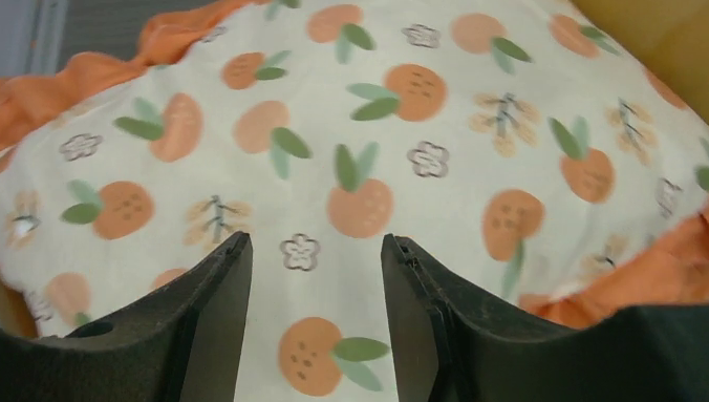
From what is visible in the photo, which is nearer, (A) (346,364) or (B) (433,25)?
(A) (346,364)

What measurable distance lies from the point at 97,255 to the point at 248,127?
0.113m

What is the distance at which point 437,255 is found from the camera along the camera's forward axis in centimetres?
24.0

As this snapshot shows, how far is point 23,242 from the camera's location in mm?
264

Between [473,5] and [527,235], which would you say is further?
[473,5]

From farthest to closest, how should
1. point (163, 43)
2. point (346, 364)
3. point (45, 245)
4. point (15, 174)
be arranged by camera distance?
1. point (163, 43)
2. point (15, 174)
3. point (45, 245)
4. point (346, 364)

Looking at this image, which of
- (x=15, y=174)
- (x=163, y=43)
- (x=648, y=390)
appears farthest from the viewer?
(x=163, y=43)

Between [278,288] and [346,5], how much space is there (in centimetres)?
18.8

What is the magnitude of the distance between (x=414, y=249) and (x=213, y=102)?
204 millimetres

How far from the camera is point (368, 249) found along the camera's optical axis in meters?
0.248

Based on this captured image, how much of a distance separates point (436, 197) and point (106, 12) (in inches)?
19.18

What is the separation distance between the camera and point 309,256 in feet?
0.819

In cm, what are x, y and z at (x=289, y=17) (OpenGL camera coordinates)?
(-4.5, 12.6, -30.5)

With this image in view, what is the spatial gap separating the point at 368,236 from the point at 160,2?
0.440 metres

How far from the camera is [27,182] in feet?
0.901

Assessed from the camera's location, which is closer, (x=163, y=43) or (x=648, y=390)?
(x=648, y=390)

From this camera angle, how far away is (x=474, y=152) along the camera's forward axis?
0.822 ft

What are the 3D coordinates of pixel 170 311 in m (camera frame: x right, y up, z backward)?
(-0.034, -0.020, -0.082)

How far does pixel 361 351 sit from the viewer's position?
238mm

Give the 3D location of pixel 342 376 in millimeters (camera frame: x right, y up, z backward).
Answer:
(-7, -90, -236)

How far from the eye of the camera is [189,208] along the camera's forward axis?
10.14 inches

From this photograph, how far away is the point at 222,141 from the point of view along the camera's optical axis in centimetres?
27.0

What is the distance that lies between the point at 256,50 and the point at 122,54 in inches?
10.98
